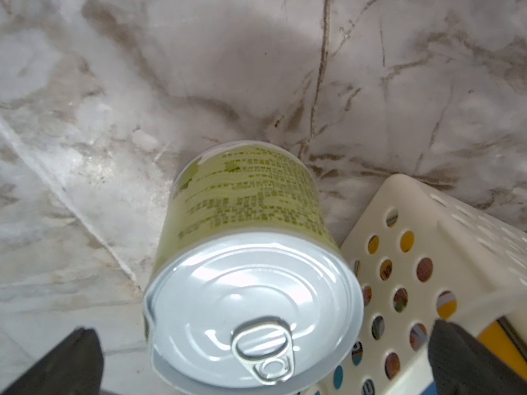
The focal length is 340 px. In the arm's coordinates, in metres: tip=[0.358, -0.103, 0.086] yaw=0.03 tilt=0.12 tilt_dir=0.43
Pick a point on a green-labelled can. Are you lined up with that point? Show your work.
Green-labelled can: at (252, 305)
Where the gripper would land: (260, 298)
Error right in the image ≈ -0.003 m
Error up in the image ≈ -0.004 m
Image right, in the arm's axes = (cos(yaw), sin(yaw)) = (cos(0.03), sin(0.03)) = (1.000, 0.030)
Image up, in the arm's axes = (-sin(yaw), cos(yaw)) = (-0.030, 1.000)
Move = error right × image right + error up × image up = -0.003 × (1.000, 0.030) + (-0.004) × (-0.030, 1.000) = (-0.003, -0.004) m
New position = tip + move = (0.358, -0.103) + (-0.003, -0.004) = (0.355, -0.107) m
Length of the move = √((-0.003)² + (-0.004)²) = 0.005 m
Lined up (within 0.02 m)? 0.005 < 0.02, so yes
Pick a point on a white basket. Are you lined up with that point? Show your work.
White basket: at (504, 273)
Where the gripper would land: (260, 298)
Error right in the image ≈ 0.068 m
Error up in the image ≈ 0.014 m
Image right, in the arm's axes = (cos(yaw), sin(yaw)) = (cos(0.03), sin(0.03)) = (1.000, 0.030)
Image up, in the arm's axes = (-sin(yaw), cos(yaw)) = (-0.030, 1.000)
Move = error right × image right + error up × image up = 0.068 × (1.000, 0.030) + 0.014 × (-0.030, 1.000) = (0.068, 0.016) m
New position = tip + move = (0.358, -0.103) + (0.068, 0.016) = (0.426, -0.087) m
Length of the move = √(0.068² + 0.016²) = 0.070 m
Lined up (within 0.02 m)? 0.070 ≥ 0.02, so no
